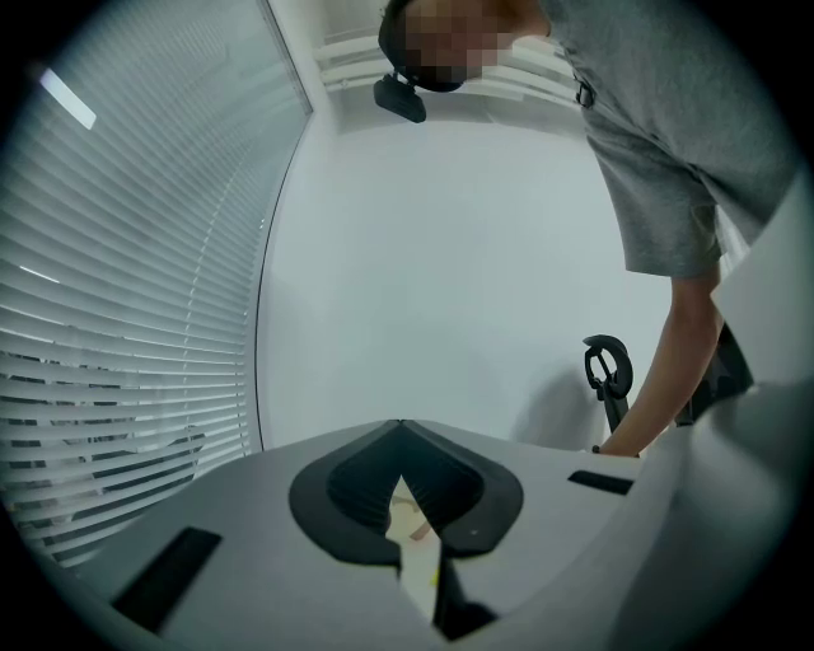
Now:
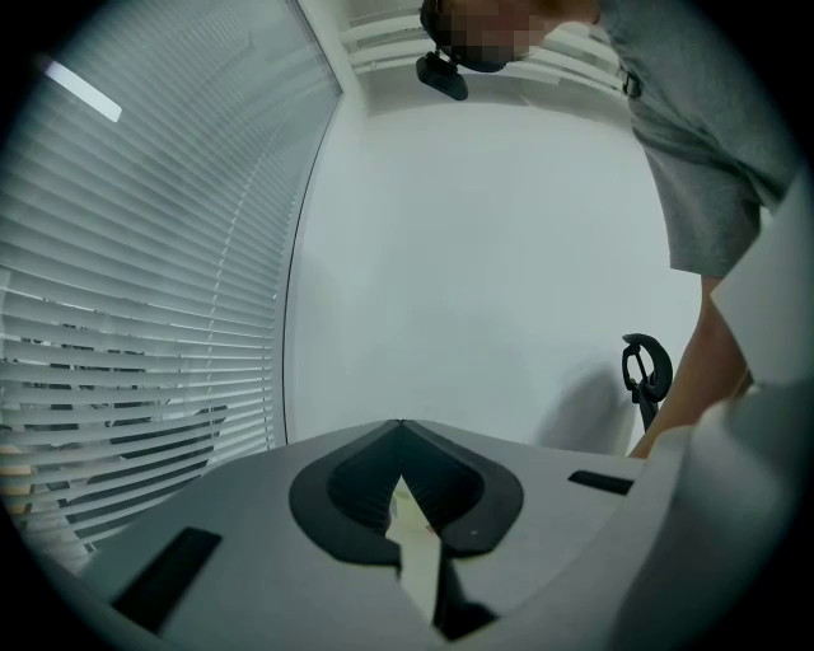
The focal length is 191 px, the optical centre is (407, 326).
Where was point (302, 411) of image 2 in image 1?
[279, 429]
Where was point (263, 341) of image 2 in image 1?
[237, 360]
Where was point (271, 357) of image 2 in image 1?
[245, 377]
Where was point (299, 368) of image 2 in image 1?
[273, 386]
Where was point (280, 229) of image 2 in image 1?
[250, 247]
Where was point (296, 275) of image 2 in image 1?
[267, 293]
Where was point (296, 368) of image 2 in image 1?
[271, 386]
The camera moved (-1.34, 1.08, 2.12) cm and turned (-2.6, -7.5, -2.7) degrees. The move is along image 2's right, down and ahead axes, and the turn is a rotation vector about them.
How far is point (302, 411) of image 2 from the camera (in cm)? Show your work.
Match in image 1: (279, 429)
Lens distortion: too large to triangulate
Estimated depth ~ 43.1 cm
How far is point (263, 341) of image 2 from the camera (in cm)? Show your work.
Match in image 1: (237, 360)
Lens distortion: too large to triangulate
Estimated depth ~ 36.4 cm
